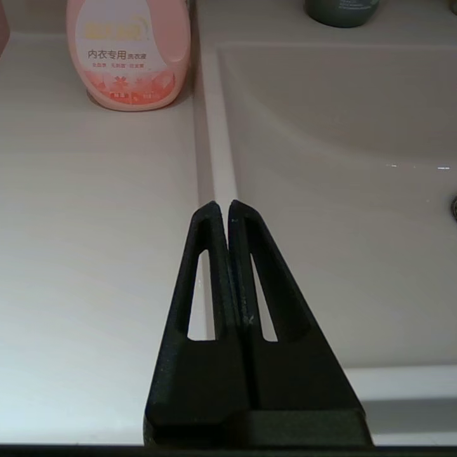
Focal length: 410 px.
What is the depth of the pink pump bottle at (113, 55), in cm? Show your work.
Actual size ≈ 11.6 cm
Endpoints: (71, 55), (190, 55)
Apparent size = 190 − 71 = 119 px
Depth = focal length × actual size ÷ apparent size = 410 × 11.6 ÷ 119 = 40.0 cm
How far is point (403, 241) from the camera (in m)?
0.41
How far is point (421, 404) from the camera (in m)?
0.22
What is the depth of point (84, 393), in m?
0.28
